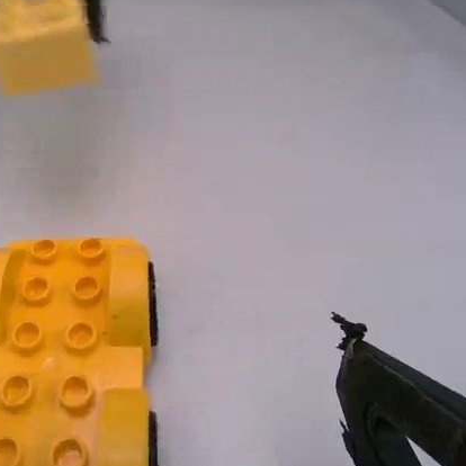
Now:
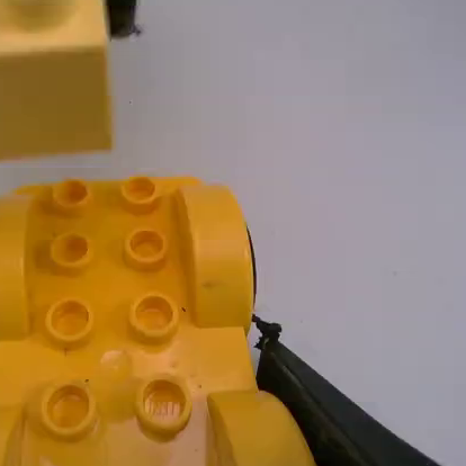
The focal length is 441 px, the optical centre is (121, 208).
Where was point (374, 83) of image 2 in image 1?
[302, 155]
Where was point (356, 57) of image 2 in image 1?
[290, 135]
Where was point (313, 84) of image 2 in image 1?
[255, 158]
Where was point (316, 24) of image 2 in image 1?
[261, 109]
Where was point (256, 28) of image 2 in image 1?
[213, 115]
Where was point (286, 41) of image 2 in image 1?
[236, 124]
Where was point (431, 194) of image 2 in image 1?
[339, 239]
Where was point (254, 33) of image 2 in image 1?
[212, 118]
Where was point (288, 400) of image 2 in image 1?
on the gripper
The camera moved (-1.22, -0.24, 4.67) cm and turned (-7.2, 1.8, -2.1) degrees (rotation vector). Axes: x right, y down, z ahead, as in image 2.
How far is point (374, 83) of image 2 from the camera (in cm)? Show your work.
Match in image 1: (302, 155)
Lens distortion: small
With the camera's turn undone = (302, 155) rotated by (7.2, -1.8, 2.1) degrees = (293, 105)
Disparity in x = 293 − 374 = -81 px
Pixels from centre = 293 − 121 = 172 px
Depth = (focal length × move right − pixels from centre × move ahead) ÷ disparity = (441 × (-1.22) − 172 × 4.67) ÷ (-81) = (-538.02 − 803.24) ÷ (-81) = -1341.26 ÷ (-81) = 16.6 cm
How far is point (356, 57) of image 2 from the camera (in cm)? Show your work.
Match in image 1: (290, 135)
Lens distortion: small
With the camera's turn undone = (290, 135) rotated by (7.2, -1.8, 2.1) degrees = (282, 84)
Disparity in x = 282 − 356 = -74 px
Pixels from centre = 282 − 121 = 161 px
Depth = (focal length × move right − pixels from centre × move ahead) ÷ disparity = (441 × (-1.22) − 161 × 4.67) ÷ (-74) = (-538.02 − 751.87) ÷ (-74) = -1289.89 ÷ (-74) = 17.4 cm
